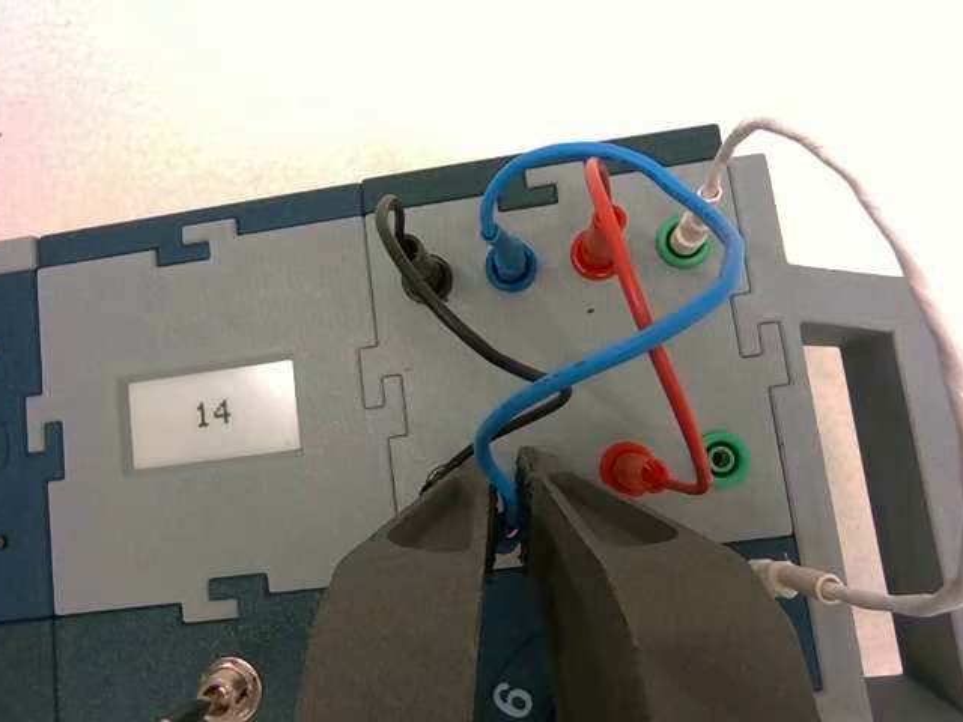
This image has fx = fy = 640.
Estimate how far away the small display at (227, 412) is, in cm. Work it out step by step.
Physical span ~ 4.9 cm
Edge pixels: (129, 425), (295, 404)
Span in the image = sqrt((295 - 129)**2 + (425 - 404)**2) = 167 px
Distance = focal length * physical span / span in the image = 640 * 4.9 / 167 = 18.8 cm
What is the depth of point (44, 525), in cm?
17.9
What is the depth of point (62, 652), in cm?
17.5
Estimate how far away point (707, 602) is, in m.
0.074
